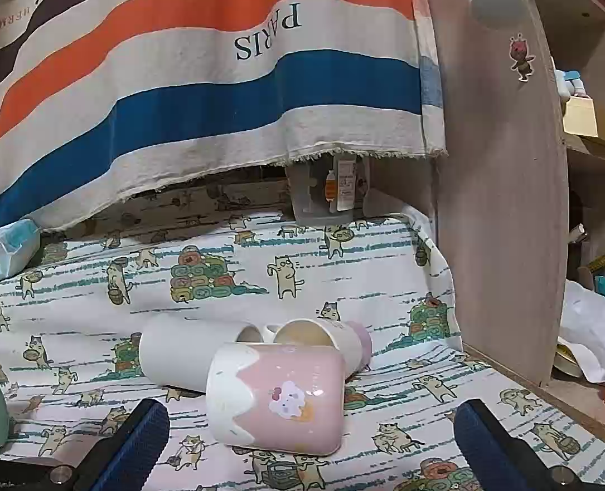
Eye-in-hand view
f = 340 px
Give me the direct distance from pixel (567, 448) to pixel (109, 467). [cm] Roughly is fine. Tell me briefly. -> The estimated distance from pixel (109, 467) to pixel (567, 448) is 30 cm.
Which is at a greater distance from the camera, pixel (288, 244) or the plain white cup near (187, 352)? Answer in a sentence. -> For pixel (288, 244) versus the plain white cup near (187, 352), the deeper object is pixel (288, 244).
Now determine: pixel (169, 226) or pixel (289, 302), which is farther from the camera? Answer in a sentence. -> Of pixel (169, 226) and pixel (289, 302), the one sitting further away is pixel (169, 226).
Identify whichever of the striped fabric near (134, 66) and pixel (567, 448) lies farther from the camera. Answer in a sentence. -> Between the striped fabric near (134, 66) and pixel (567, 448), the object deeper in the scene is the striped fabric near (134, 66).
